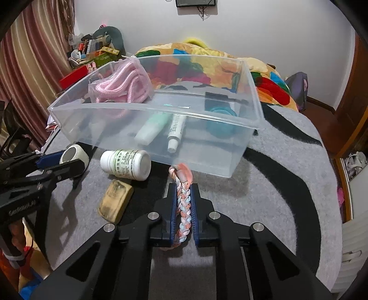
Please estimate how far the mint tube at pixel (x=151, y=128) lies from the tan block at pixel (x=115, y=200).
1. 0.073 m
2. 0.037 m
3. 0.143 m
1.

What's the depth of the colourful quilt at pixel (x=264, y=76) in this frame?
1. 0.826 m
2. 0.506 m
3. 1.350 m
2.

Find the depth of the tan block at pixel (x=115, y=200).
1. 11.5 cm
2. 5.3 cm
1.

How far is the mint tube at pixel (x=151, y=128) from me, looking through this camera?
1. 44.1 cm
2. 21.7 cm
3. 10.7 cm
3.

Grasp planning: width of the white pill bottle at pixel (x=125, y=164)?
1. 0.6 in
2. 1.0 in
2.

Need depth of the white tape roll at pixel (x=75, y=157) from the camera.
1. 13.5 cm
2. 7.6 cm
1.

